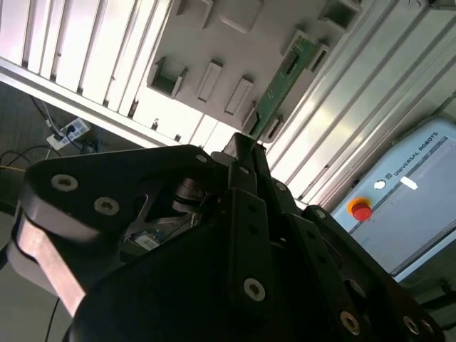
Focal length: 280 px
Would the green memory strip need a longer hook than the red button at column 361, row 211 to pull it in to the camera? Answer: no
Were the two exactly the same model, which would appear bigger in this gripper's view, the red button at column 361, row 211 or the green memory strip? Answer: the green memory strip
